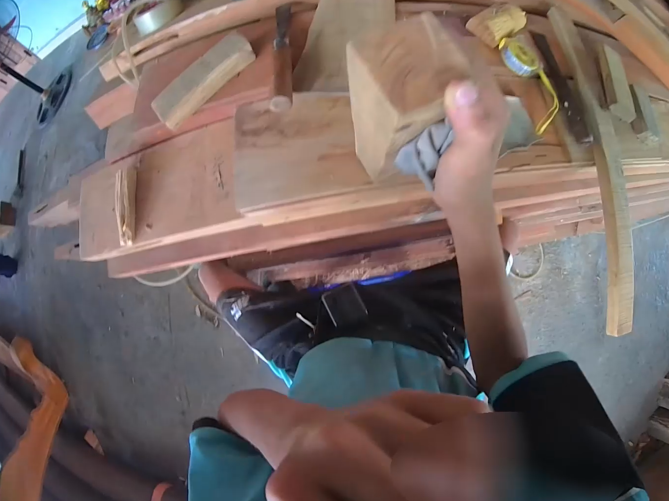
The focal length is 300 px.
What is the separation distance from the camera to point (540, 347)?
3.192 feet

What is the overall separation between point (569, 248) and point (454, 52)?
125.1 cm

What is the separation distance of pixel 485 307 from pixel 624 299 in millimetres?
314

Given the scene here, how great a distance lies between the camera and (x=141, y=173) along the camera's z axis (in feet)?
1.40

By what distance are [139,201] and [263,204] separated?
240mm

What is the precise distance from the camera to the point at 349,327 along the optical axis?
1.303 feet

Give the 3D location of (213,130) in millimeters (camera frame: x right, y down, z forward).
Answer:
(-198, -187, 426)

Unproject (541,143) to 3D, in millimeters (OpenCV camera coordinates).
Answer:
(300, -160, 348)

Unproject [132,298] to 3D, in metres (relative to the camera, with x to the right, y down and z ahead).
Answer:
(-0.874, 0.203, 1.071)

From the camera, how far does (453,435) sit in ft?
0.25

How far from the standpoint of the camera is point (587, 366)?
93.9 cm

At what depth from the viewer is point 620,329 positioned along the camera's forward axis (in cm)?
29.0

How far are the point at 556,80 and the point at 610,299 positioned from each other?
37.2 centimetres

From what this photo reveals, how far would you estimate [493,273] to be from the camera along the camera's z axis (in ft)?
0.68

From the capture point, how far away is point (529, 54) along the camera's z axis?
31.7 centimetres

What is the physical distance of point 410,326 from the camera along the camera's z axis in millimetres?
413

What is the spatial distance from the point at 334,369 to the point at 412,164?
0.20 meters
